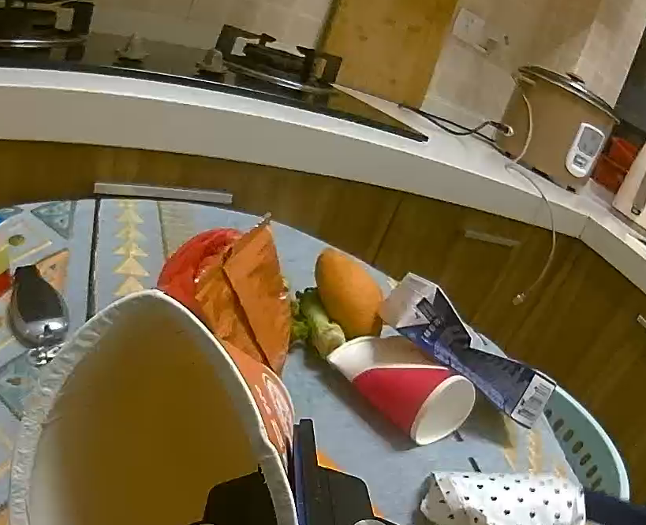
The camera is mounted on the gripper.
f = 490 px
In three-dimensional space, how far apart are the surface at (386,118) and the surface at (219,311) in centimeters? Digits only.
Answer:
54.6
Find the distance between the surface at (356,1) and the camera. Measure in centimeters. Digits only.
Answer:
98.6
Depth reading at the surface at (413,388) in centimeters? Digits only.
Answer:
27.8
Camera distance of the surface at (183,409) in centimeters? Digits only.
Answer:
11.1
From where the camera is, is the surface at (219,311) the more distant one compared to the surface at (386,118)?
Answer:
No
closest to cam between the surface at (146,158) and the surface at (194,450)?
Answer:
surface at (194,450)
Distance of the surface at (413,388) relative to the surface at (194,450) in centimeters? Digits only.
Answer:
19.0
